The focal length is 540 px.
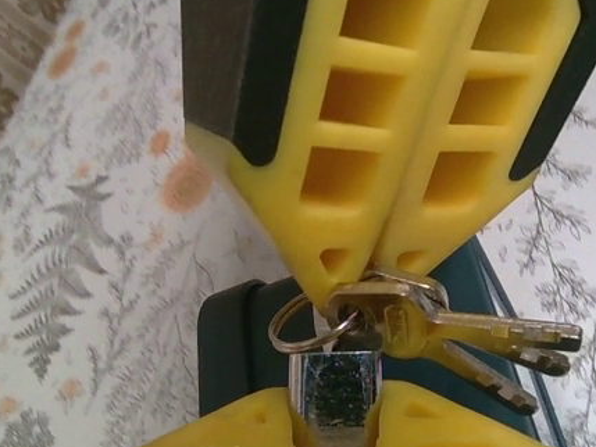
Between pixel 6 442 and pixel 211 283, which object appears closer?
pixel 211 283

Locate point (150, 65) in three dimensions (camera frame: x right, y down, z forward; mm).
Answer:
(-127, -136, 469)

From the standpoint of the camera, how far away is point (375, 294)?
84 millimetres

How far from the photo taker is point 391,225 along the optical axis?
8.1cm

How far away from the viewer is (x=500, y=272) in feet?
0.818

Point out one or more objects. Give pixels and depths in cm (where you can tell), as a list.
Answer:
- key ring (292, 326)
- small silver padlock (342, 386): 8.3 cm

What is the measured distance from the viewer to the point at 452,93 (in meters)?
0.070

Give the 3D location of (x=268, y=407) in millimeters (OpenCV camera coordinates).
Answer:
(-4, 28, 82)

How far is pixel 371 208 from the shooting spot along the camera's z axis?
0.076 meters

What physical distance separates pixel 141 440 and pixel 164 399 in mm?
26

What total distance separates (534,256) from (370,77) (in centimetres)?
20.8

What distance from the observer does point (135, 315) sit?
353 mm

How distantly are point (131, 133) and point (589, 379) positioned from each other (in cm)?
36.5

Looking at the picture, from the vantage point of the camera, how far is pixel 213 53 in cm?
7.0

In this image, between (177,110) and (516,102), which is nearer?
(516,102)

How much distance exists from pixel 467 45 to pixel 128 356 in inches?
12.61

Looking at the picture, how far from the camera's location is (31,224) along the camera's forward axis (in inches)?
17.94

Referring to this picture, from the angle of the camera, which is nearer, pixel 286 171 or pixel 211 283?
pixel 286 171
